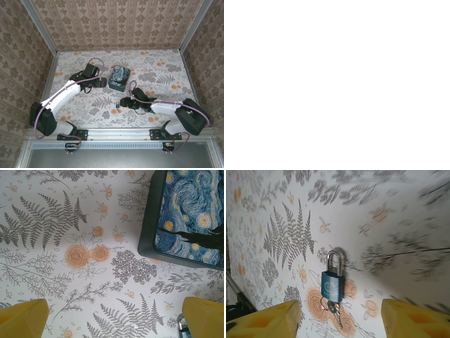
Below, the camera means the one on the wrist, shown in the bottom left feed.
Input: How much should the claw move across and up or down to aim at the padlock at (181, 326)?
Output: right by 0.123 m; down by 0.156 m
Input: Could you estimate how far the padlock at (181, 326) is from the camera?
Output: 0.247 m
